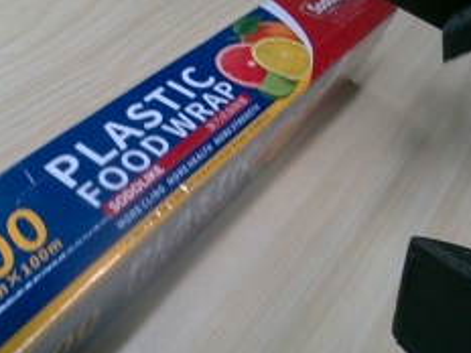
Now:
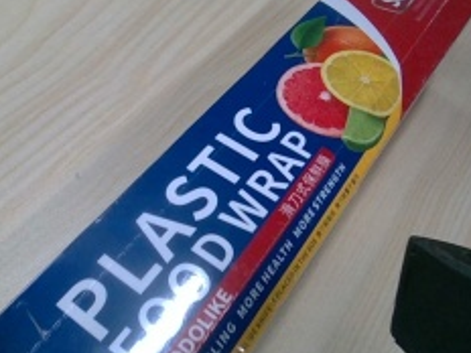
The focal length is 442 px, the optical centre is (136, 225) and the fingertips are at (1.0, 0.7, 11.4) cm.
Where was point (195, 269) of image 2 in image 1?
[141, 155]
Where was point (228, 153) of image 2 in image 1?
[174, 92]
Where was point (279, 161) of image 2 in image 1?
[210, 98]
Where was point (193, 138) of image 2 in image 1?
[151, 83]
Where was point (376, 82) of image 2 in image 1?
[292, 57]
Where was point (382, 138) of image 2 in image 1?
[292, 94]
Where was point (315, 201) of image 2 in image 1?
[233, 124]
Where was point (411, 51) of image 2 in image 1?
[323, 41]
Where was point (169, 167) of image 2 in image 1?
[131, 98]
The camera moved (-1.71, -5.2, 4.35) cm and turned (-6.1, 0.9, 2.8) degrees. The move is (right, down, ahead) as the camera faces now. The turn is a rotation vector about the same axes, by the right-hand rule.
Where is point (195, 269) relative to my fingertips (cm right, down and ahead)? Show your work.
In image 1: (141, 155)
Lens distortion: small
Without the rotation = (141, 155) rotated by (6.1, -0.9, -2.8) degrees = (129, 106)
Parallax in y = 106 - 269 = -163 px
Pixels from centre = 106 - 225 = -119 px
Depth = (focal length * move down - pixels from centre * move ahead) / parallax = (442 * (-5.2) - (-119) * 4.35) / (-163) = (-2298.4 - (-517.65)) / (-163) = -1780.75 / (-163) = 10.9 cm
Right of the camera = (x - centre x) * depth / focal length = (195 - 136) * 10.9 / 442 = 1.5 cm
Down from the camera = (y - centre y) * depth / focal length = (269 - 225) * 10.9 / 442 = 1.1 cm
Offset = (right, down, depth) - fingertips = (1.5, 1.1, 10.9) - (1.0, 0.7, 11.4) = (0.5, 0.4, -0.5) cm
Between the fingers? yes
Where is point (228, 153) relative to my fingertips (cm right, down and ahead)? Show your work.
In image 1: (174, 92)
Lens distortion: small
Without the rotation = (174, 92) rotated by (6.1, -0.9, -2.8) degrees = (160, 37)
Parallax in y = 37 - 153 = -116 px
Pixels from centre = 37 - 225 = -188 px
Depth = (focal length * move down - pixels from centre * move ahead) / parallax = (442 * (-5.2) - (-188) * 4.35) / (-116) = (-2298.4 - (-817.8)) / (-116) = -1480.6 / (-116) = 12.8 cm
Right of the camera = (x - centre x) * depth / focal length = (228 - 136) * 12.8 / 442 = 2.7 cm
Down from the camera = (y - centre y) * depth / focal length = (153 - 225) * 12.8 / 442 = -2.1 cm
Offset = (right, down, depth) - fingertips = (2.7, -2.1, 12.8) - (1.0, 0.7, 11.4) = (1.7, -2.8, 1.4) cm
Between the fingers? no
